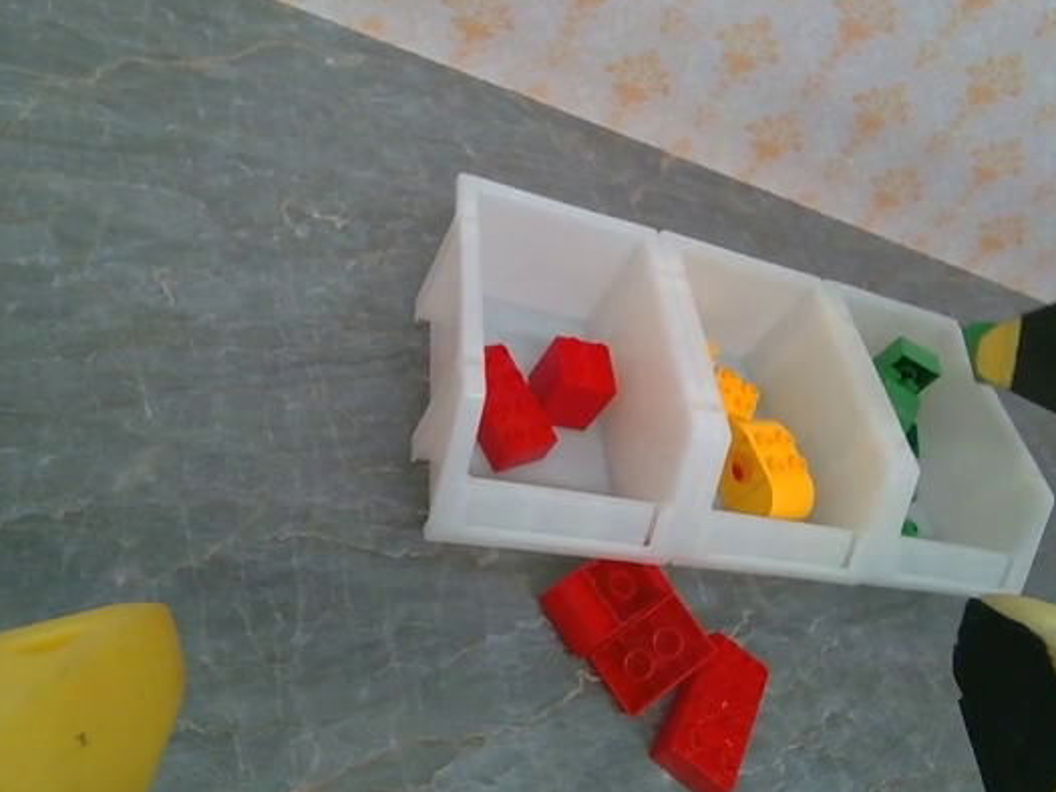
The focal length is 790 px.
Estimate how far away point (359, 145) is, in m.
0.515
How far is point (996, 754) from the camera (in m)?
0.084
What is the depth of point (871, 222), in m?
0.780
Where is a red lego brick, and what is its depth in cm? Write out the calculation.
Location: (698, 746)
Endpoints: (684, 785), (748, 653)
Size in pixels = sqrt((748 - 684)^2 + (785 - 653)^2) = 147 px
True size ≈ 6.5 cm
Distance = focal length * true size / size in pixels = 790 * 6.5 / 147 = 34.9 cm
